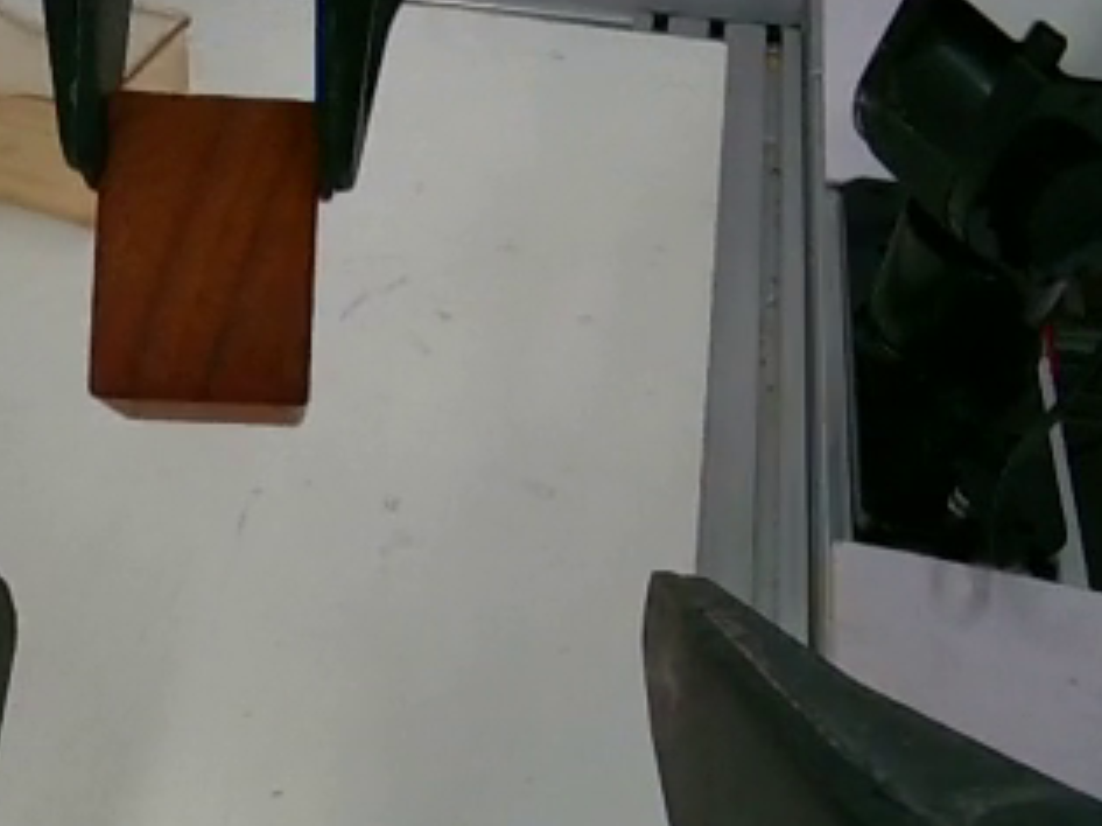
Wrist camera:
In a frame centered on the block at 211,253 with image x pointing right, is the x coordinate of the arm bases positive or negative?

positive

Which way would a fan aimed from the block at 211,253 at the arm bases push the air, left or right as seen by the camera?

right

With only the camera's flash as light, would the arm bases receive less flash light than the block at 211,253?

yes

